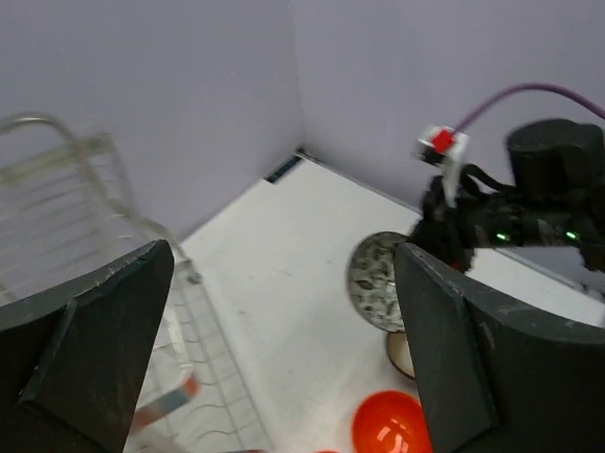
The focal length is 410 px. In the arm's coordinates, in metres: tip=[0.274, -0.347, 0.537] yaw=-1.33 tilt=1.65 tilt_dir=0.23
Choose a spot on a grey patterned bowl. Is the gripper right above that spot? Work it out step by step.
Grey patterned bowl: pixel (367, 282)
Going straight down, the gripper lands: below the image
Error right in the image ≈ 0.067 m
Error up in the image ≈ 0.186 m
Image right, in the arm's axes = (cos(yaw), sin(yaw)) = (cos(-1.33), sin(-1.33)) = (0.238, -0.971)
Image up, in the arm's axes = (-sin(yaw), cos(yaw)) = (0.971, 0.238)
Move = error right × image right + error up × image up = 0.067 × (0.238, -0.971) + 0.186 × (0.971, 0.238) = (0.197, -0.021) m
Goal = tip + move = (0.274, -0.347) + (0.197, -0.021) = (0.471, -0.368) m
Length of the move = √(0.197² + (-0.021)²) = 0.198 m
Lined up (within 0.02 m)? 0.198 ≥ 0.02, so no
